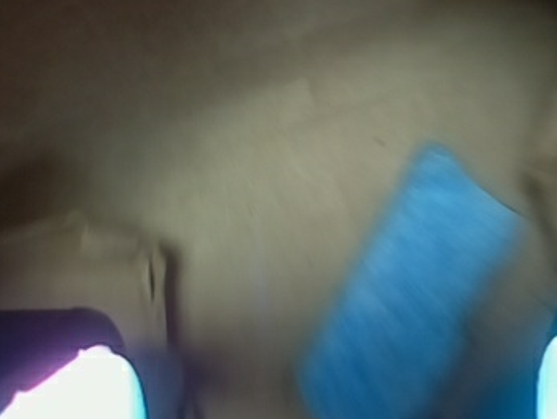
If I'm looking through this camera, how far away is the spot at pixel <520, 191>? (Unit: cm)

13.4

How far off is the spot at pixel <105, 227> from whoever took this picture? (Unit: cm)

14.7

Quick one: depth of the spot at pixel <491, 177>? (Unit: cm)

13.5

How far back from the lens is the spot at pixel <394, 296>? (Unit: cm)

13.8

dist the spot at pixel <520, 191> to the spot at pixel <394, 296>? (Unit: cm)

4.3

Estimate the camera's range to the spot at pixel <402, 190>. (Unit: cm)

13.8

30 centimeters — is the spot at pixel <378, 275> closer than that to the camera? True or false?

True

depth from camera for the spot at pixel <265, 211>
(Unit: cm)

14.3

